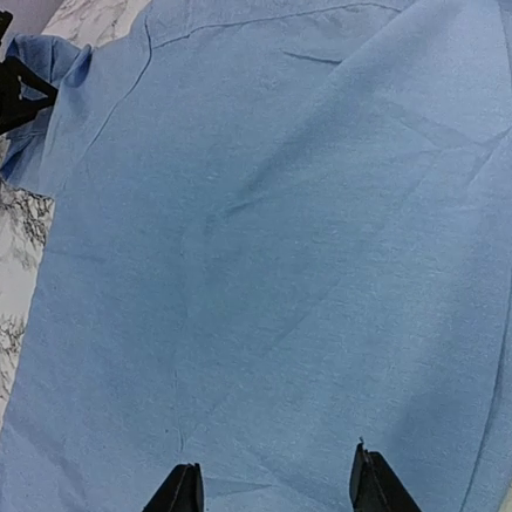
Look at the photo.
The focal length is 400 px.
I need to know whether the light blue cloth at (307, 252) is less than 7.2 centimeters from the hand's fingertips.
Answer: No
